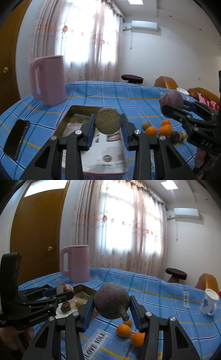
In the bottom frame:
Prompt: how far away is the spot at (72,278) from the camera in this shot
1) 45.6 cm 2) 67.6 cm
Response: 1

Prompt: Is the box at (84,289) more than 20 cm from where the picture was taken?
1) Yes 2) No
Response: 1

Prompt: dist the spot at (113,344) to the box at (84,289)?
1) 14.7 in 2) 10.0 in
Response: 2

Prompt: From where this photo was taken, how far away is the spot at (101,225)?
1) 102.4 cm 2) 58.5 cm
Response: 1

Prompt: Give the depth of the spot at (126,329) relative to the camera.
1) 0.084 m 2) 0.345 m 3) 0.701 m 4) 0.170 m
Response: 4

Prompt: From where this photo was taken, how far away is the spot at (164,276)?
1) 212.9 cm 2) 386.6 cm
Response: 1

